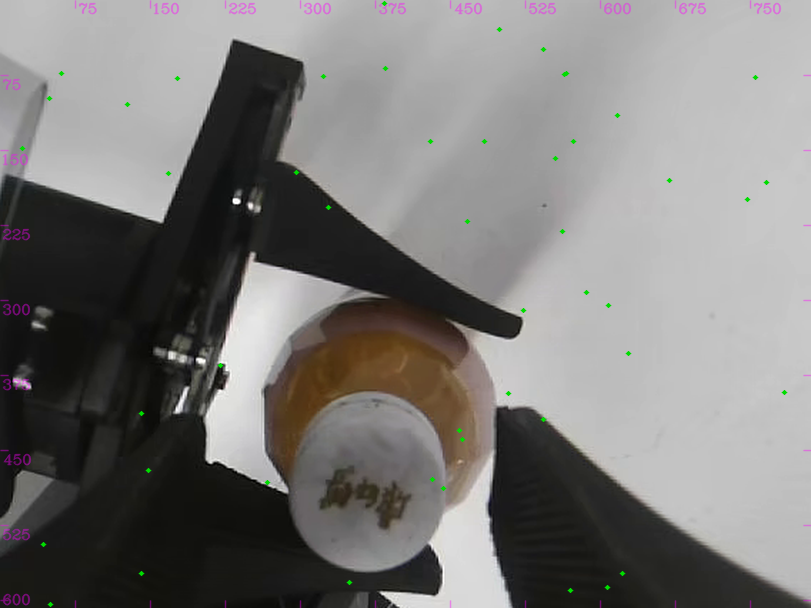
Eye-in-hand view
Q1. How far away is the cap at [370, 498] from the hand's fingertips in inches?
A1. 0.3 inches

